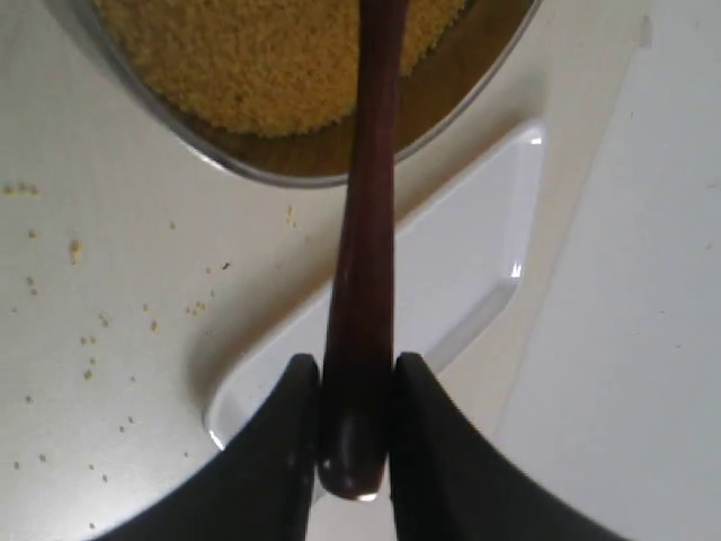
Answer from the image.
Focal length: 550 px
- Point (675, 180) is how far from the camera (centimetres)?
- 42.1 cm.
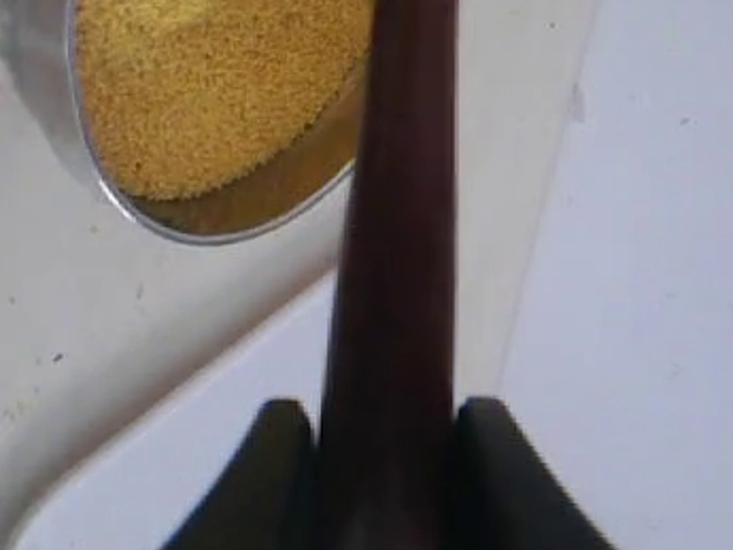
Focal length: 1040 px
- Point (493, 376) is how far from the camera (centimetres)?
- 67.3 cm.
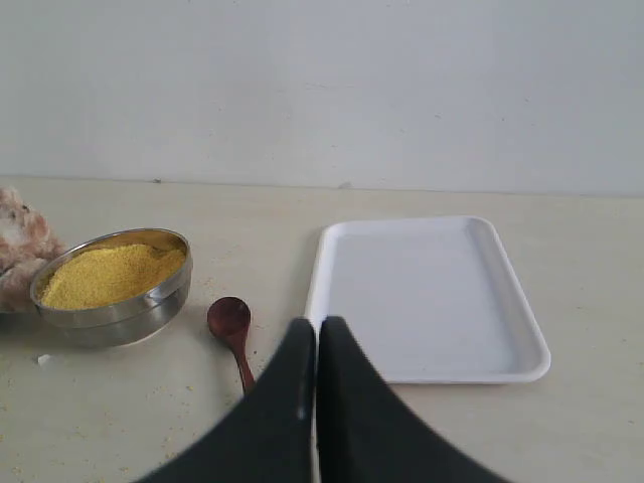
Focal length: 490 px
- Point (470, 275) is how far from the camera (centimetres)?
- 50.0 cm.
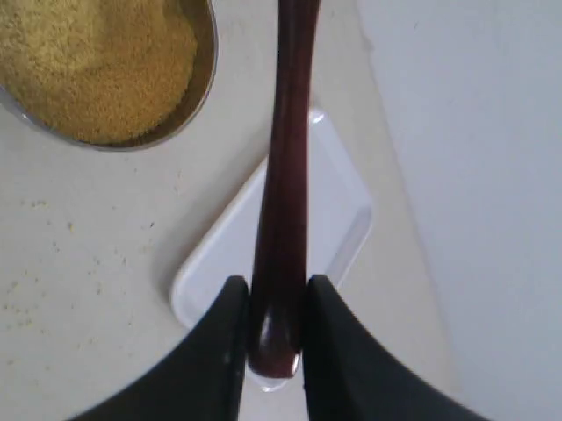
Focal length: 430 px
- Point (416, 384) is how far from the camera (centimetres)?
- 7.0 cm.
